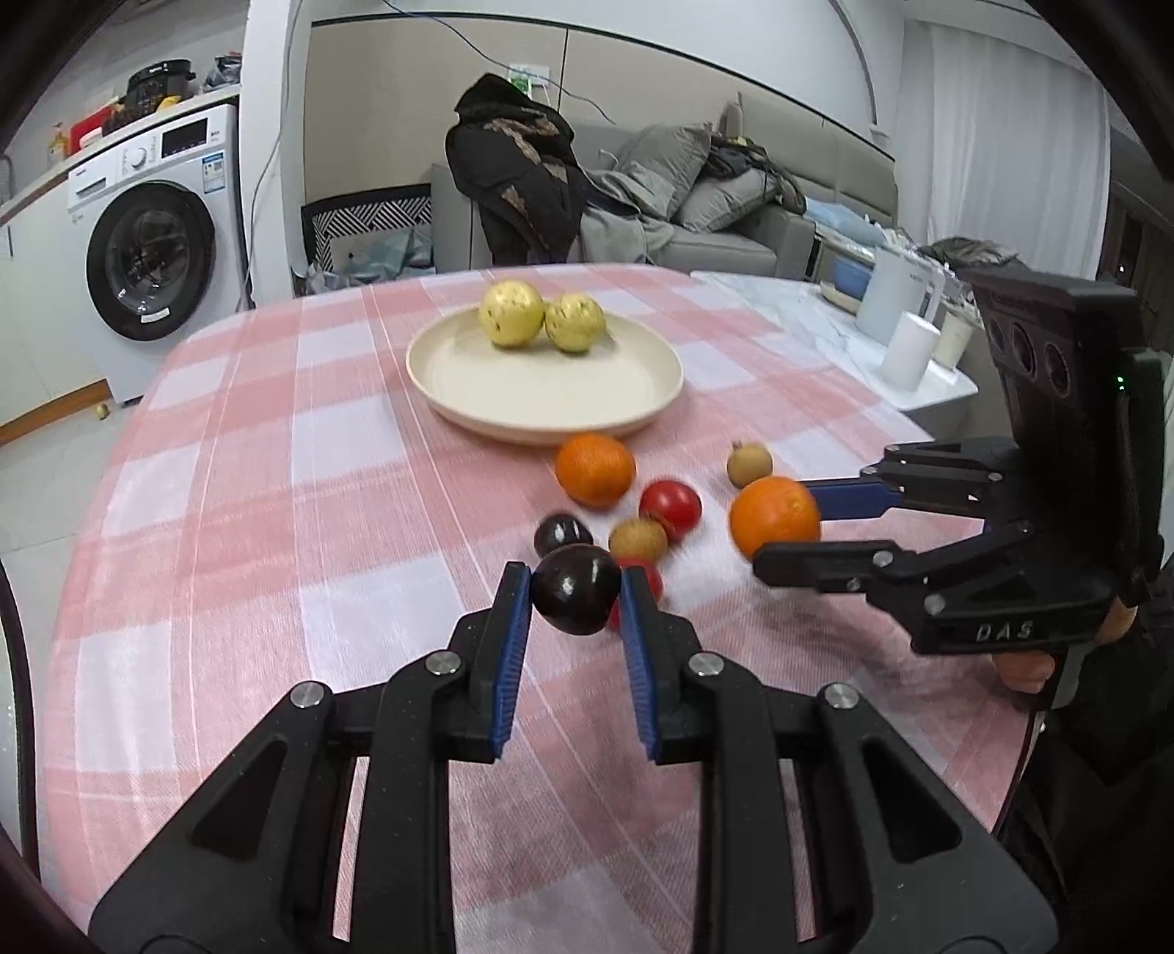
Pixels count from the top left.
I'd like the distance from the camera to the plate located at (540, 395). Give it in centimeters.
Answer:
Its depth is about 31.0 cm.
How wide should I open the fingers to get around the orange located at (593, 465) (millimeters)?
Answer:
Around 39 mm across.
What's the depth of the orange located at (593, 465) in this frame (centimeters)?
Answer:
About 21.7 cm from the camera.
